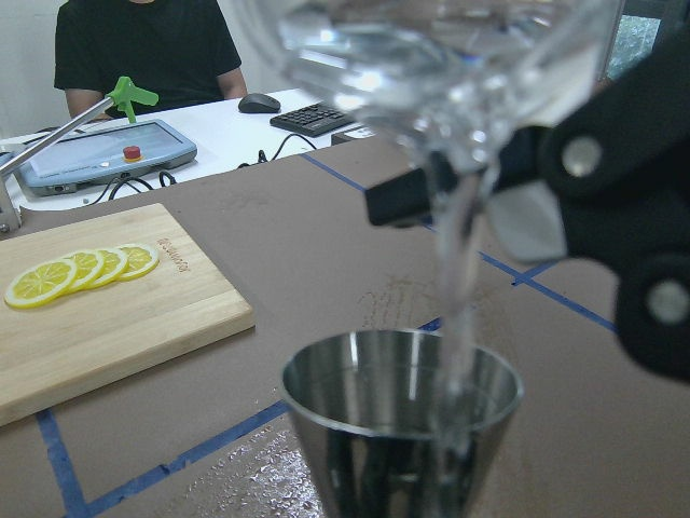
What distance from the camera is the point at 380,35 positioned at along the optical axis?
0.090 metres

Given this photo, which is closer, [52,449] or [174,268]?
[52,449]

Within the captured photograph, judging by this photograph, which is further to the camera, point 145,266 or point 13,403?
point 145,266

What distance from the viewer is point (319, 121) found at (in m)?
1.151

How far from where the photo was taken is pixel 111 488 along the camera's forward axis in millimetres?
289

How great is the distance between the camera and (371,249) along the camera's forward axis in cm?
51.6

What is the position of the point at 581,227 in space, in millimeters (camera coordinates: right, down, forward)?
(37, -5, 79)

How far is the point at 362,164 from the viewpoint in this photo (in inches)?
28.06

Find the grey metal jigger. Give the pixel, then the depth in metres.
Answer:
(399, 414), 0.208 metres

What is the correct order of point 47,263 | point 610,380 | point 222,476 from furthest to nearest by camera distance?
point 47,263
point 610,380
point 222,476

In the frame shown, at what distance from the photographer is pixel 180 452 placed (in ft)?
1.015

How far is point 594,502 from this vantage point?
0.928 feet

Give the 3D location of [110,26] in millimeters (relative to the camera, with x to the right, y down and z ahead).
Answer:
(-639, -640, 1359)

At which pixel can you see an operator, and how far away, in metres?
(152,44), 1.406 metres

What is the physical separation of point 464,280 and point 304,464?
22.7 cm

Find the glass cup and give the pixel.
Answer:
[431, 55]

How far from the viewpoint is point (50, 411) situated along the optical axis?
33.5 centimetres

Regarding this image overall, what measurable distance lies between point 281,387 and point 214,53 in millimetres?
1528

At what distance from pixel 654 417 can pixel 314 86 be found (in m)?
0.348

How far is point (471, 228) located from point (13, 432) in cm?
34.4
